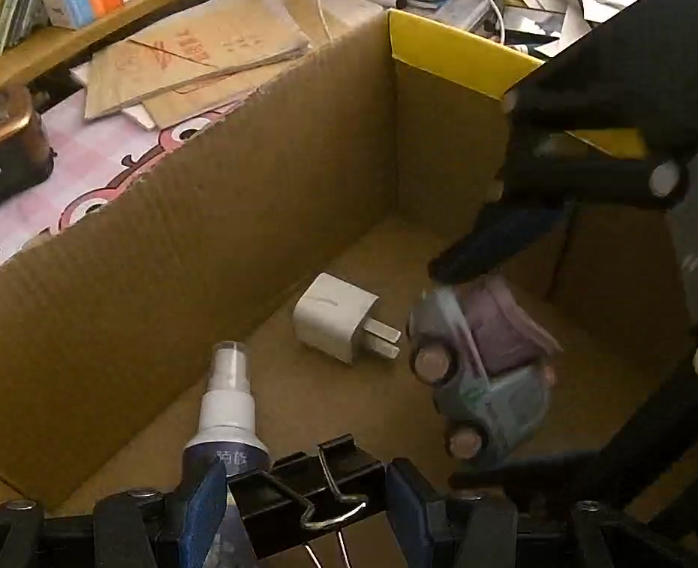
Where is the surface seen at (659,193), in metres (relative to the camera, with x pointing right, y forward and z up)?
(0.068, 0.109, 0.021)

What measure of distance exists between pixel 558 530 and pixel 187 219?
0.495ft

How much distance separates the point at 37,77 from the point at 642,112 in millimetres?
491

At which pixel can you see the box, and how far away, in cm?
(144, 257), 18.0 cm

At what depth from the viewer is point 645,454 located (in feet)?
0.338

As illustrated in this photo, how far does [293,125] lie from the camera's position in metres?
0.206

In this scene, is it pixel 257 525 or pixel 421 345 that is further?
pixel 421 345

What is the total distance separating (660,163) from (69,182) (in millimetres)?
354

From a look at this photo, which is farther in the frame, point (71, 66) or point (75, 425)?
point (71, 66)

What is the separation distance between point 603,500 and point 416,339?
0.078m

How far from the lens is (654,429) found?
10.2 centimetres

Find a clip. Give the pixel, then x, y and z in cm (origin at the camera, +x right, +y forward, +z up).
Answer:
[305,499], at (-1.1, 13.3, -5.4)

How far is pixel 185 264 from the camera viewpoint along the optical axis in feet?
0.650

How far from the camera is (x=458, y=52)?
0.207 meters

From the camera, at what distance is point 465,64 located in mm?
208

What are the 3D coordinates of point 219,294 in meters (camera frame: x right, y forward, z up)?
(-0.052, 0.222, -0.004)

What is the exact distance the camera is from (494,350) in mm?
167

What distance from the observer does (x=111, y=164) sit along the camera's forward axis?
0.355 m

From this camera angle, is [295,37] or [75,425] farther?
[295,37]
